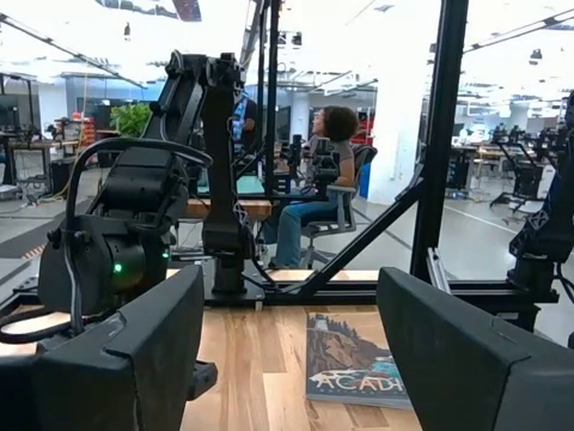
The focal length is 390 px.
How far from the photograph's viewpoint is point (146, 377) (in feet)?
0.208

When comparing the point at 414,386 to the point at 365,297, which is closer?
the point at 414,386

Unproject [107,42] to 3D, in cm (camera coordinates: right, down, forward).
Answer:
(-232.1, -222.9, 485.2)

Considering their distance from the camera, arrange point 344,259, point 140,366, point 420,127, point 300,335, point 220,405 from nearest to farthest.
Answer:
1. point 140,366
2. point 220,405
3. point 300,335
4. point 344,259
5. point 420,127

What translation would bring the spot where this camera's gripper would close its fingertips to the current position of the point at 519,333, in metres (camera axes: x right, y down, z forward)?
(0.038, 0.001, -0.039)

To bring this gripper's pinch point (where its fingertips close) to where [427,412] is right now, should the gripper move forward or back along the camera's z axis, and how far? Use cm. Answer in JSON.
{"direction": "back", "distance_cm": 2.7}

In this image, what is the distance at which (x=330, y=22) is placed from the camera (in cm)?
486.4

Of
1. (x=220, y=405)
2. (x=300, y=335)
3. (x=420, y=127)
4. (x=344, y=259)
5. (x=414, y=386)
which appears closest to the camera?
(x=414, y=386)

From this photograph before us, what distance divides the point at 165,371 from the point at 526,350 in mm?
63

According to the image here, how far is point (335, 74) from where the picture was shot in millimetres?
5150

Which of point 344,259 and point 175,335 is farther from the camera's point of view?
point 344,259

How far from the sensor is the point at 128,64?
4.993 metres

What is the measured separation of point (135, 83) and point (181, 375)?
5744 millimetres

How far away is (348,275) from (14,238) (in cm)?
383.5

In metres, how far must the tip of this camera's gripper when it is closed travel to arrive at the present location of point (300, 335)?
0.517

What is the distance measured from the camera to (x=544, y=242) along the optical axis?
74.6 cm

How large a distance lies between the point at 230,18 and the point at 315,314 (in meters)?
4.965

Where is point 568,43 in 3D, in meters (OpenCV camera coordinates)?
(3.435, -2.097, 4.894)

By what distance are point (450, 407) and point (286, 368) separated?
475 mm

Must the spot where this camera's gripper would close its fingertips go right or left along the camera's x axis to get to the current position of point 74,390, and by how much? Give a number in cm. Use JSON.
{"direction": "left", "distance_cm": 2.9}

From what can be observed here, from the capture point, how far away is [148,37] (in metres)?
4.878

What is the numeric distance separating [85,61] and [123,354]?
588.8cm

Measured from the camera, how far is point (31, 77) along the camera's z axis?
16.490 feet

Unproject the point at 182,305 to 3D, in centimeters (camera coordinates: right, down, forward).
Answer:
(-2.2, 1.9, 8.2)

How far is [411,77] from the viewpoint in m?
4.635

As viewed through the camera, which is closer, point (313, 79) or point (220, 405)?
point (220, 405)

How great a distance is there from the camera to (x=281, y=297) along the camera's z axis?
0.698 metres
